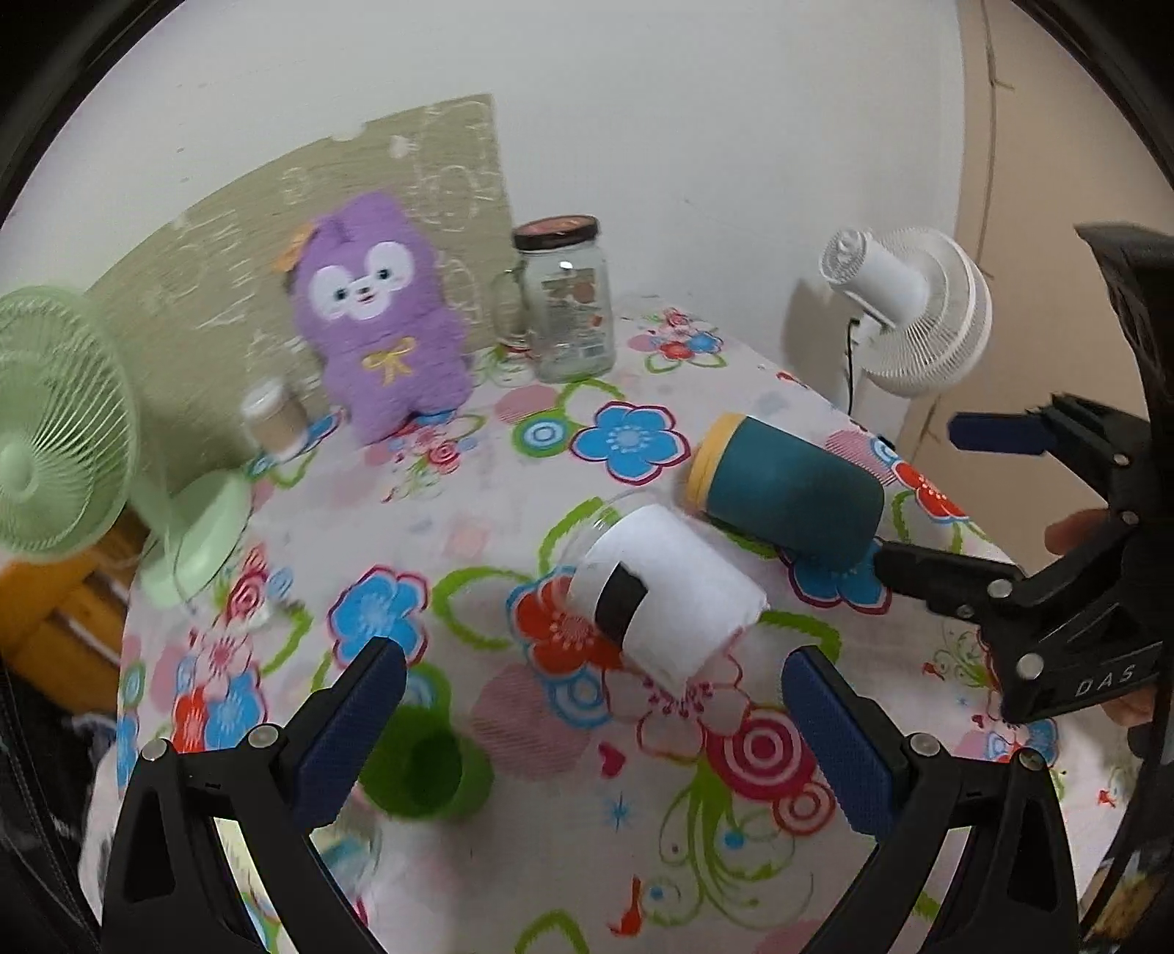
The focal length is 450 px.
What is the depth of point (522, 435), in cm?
35.8
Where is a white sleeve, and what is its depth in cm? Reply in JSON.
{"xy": [660, 591], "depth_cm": 17.8}
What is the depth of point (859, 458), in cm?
30.2
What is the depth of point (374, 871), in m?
0.154
